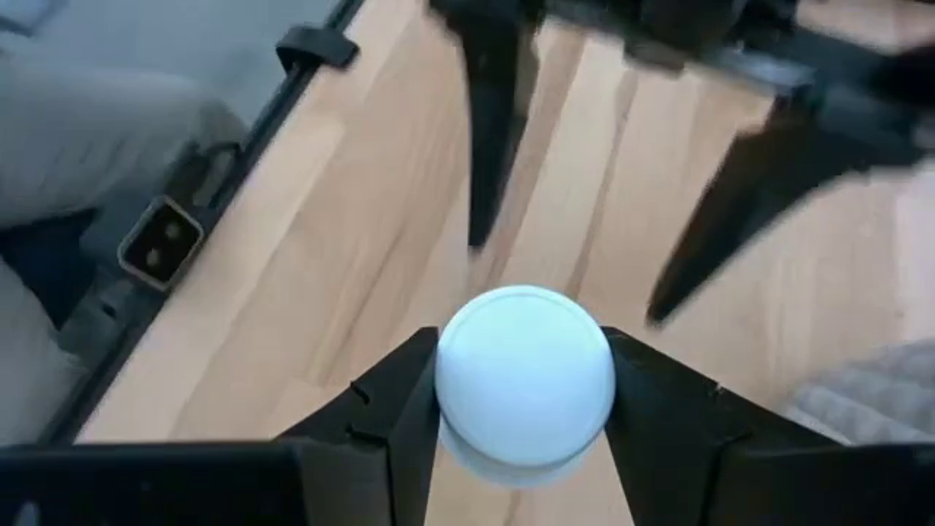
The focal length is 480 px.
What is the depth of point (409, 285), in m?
0.29
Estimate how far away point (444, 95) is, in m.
0.35
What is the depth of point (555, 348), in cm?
9.4
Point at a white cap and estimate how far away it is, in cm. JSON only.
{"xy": [523, 363], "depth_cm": 9.3}
